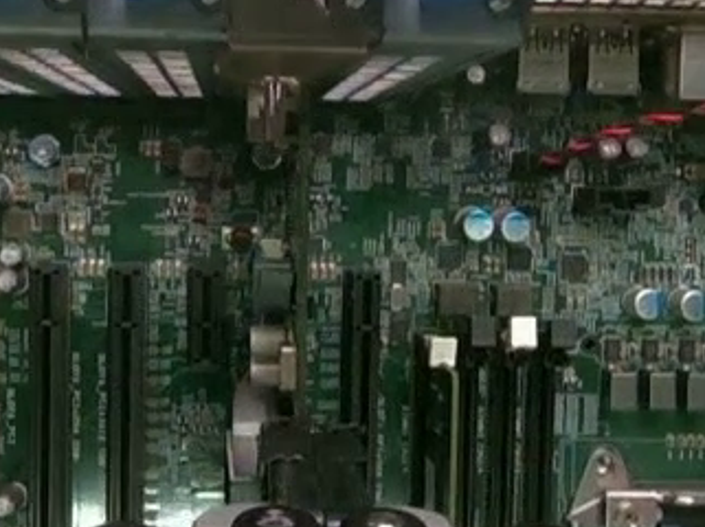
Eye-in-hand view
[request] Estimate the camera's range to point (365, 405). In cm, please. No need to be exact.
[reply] 23 cm
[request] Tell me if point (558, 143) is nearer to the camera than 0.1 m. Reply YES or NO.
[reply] NO
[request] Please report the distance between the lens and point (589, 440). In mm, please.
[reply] 245 mm
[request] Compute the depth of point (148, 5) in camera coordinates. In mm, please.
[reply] 114 mm
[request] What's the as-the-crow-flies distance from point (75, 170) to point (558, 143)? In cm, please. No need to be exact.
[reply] 13 cm
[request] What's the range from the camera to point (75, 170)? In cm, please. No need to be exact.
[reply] 22 cm
